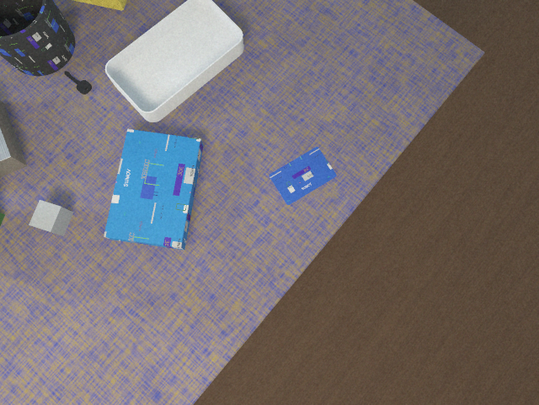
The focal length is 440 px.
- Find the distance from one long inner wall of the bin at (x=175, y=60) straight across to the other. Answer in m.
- 0.102 meters
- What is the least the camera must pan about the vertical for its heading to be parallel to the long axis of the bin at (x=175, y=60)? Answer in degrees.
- 44 deg
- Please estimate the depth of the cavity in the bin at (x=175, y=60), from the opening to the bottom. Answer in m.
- 0.032 meters
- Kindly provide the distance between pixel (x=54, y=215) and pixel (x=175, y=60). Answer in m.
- 0.291 meters
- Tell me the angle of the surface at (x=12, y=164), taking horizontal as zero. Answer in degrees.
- 90 deg
